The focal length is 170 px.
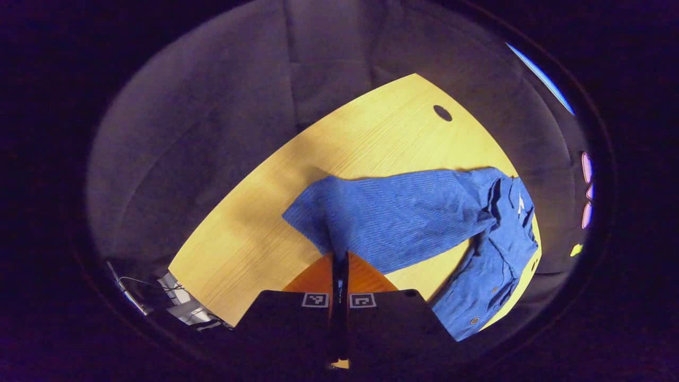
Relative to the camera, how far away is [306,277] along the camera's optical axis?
99mm

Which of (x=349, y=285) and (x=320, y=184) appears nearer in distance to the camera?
(x=349, y=285)

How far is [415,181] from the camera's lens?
0.705 ft

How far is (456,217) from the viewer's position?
0.681 ft

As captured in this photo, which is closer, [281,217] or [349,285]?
[349,285]

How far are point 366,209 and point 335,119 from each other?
0.159 meters

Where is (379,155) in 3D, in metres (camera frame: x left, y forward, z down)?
(-0.057, 0.228, -0.065)

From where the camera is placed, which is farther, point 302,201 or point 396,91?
point 396,91

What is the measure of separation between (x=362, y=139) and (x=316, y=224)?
0.147 m

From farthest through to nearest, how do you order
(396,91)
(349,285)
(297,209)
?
(396,91) > (297,209) > (349,285)

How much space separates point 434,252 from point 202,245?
31.4 cm

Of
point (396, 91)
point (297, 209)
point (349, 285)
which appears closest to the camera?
point (349, 285)

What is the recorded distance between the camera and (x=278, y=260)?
0.178 metres

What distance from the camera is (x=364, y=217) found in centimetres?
19.4

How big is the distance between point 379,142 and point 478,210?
0.694 feet

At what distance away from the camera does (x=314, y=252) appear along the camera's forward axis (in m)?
0.186

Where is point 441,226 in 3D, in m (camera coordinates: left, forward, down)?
(-0.142, 0.202, 0.047)

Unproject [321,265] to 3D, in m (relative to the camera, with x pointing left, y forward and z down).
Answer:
(0.013, 0.117, 0.059)

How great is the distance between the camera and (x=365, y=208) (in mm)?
197

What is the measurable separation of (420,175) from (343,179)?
0.110 m

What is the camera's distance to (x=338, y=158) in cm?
21.7

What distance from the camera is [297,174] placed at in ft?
0.671

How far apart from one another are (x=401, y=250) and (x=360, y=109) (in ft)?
0.812
